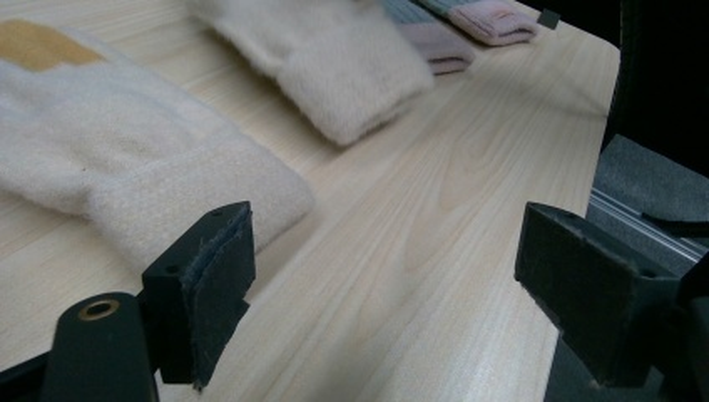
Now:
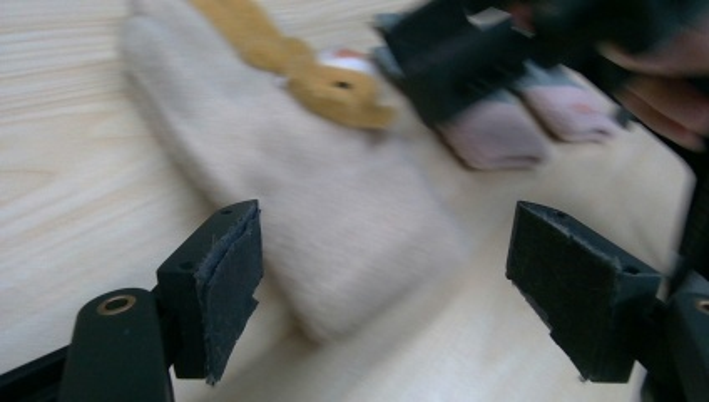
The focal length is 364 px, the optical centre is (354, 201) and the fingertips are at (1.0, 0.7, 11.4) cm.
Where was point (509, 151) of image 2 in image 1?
[437, 55]
